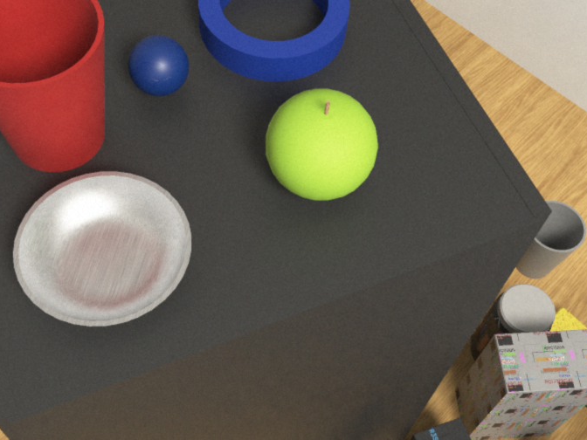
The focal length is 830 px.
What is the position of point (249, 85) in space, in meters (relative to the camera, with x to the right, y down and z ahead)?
(-0.030, -0.093, 0.570)

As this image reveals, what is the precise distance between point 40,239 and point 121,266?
50 millimetres

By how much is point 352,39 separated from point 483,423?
52.4 cm

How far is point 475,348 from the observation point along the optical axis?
103.3cm

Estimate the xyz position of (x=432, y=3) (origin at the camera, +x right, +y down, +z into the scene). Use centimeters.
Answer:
(22.7, -35.2, 135.4)

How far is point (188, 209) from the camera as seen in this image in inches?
20.39

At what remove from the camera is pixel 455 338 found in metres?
0.69

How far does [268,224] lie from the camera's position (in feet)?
1.69

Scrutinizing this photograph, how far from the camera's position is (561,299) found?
1.10 meters

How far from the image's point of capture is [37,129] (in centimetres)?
47.4

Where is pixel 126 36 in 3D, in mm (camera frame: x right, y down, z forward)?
(-118, -130, 585)

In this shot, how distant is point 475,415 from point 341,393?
32.8cm

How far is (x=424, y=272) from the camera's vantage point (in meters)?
0.52

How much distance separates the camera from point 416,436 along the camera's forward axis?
3.021 feet

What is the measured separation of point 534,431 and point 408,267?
1.872 feet

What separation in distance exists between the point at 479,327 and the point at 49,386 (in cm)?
67.0

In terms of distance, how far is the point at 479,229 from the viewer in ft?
1.72
